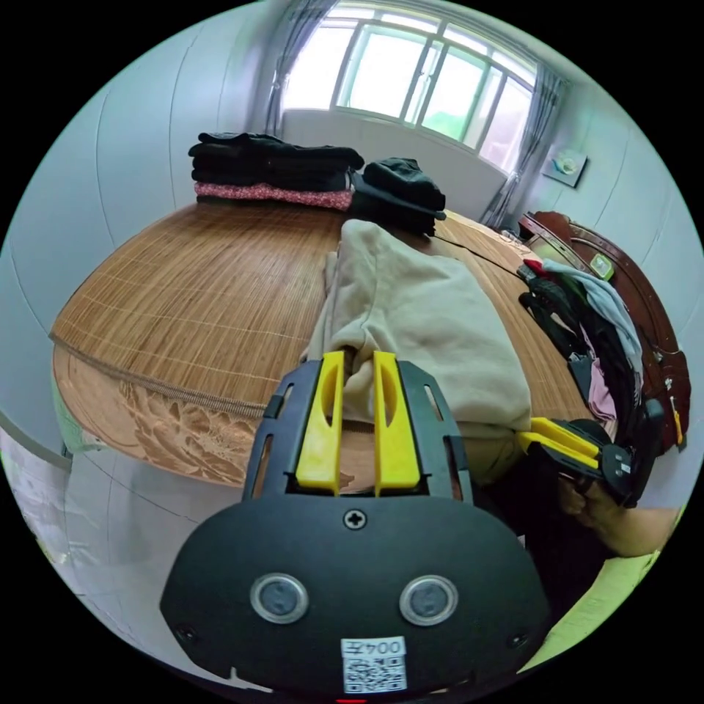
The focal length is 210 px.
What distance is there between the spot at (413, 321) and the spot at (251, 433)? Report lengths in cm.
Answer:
roughly 27.3 centimeters
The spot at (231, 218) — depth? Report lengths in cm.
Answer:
roughly 55.2 centimeters
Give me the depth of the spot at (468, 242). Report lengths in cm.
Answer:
roughly 95.8 centimeters
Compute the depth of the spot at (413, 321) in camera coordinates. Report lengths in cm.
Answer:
roughly 30.3 centimeters
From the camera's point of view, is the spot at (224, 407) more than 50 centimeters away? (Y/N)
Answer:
N
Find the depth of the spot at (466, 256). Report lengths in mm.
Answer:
roughly 791 millimeters
